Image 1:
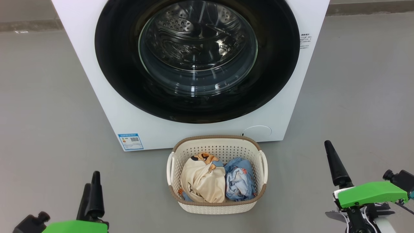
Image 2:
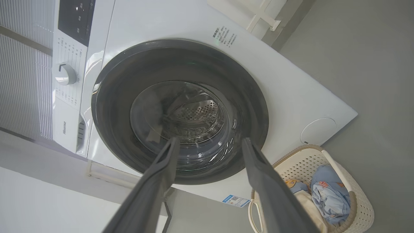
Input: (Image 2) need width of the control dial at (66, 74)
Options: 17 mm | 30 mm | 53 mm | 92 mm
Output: 53 mm
